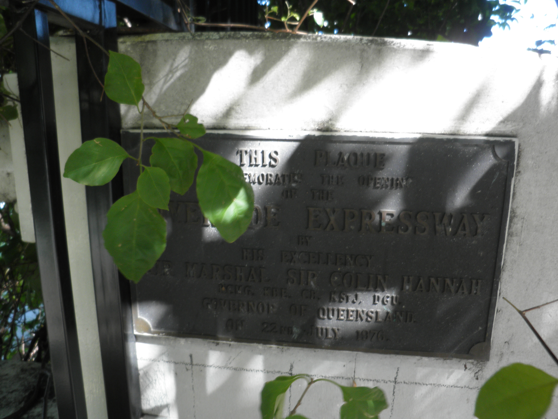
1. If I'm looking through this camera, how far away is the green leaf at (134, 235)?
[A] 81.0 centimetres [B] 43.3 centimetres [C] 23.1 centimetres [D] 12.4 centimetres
[B]
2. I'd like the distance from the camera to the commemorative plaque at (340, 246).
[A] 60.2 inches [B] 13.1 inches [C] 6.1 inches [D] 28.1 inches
[D]
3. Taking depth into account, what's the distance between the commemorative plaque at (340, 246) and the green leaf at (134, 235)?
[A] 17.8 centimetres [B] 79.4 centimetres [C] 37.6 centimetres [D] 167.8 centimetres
[C]
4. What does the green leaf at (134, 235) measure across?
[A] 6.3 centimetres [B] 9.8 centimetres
[A]
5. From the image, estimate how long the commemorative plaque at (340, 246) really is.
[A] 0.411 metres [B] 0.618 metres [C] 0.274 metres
[B]
